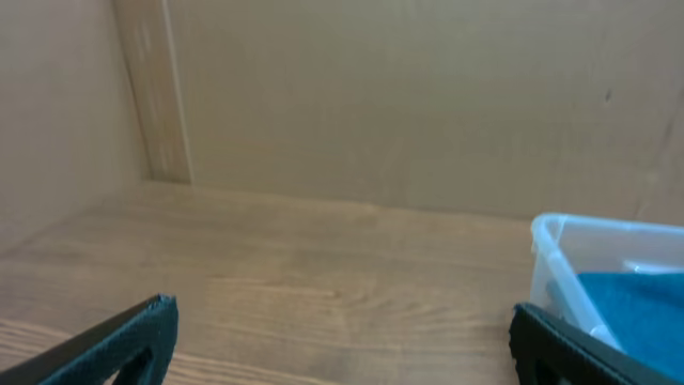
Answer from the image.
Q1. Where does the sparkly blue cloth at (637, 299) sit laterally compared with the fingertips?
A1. It's 9.0 inches right.

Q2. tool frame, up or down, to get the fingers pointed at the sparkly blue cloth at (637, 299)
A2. Move down.

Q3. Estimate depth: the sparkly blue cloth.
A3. 10.5 inches or so.

